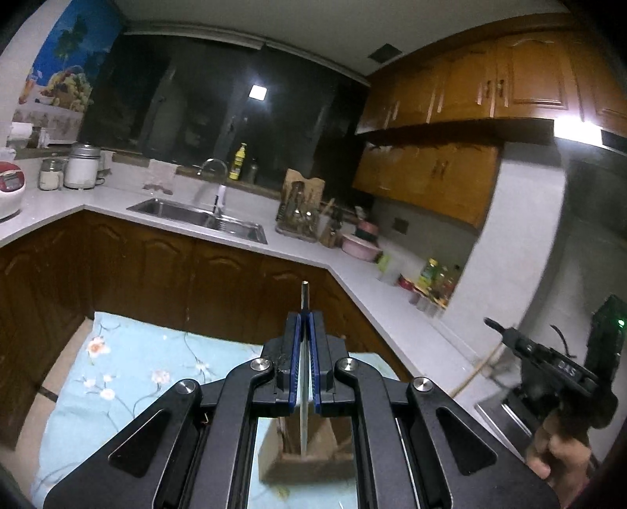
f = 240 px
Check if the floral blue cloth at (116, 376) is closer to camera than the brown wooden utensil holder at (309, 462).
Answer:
No
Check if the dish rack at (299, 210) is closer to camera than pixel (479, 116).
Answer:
No
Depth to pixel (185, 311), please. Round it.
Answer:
124cm
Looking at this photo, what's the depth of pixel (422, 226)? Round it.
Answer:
144cm
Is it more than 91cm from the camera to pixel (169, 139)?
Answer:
Yes
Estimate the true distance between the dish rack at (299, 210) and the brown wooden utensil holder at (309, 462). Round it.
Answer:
146cm
